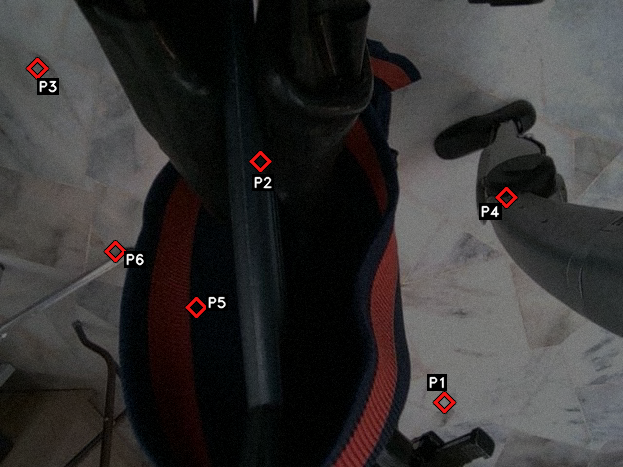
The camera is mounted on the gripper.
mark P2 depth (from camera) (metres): 0.06
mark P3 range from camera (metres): 0.83
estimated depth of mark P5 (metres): 0.10
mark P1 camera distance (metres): 1.27
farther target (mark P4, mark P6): mark P6
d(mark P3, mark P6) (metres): 0.47
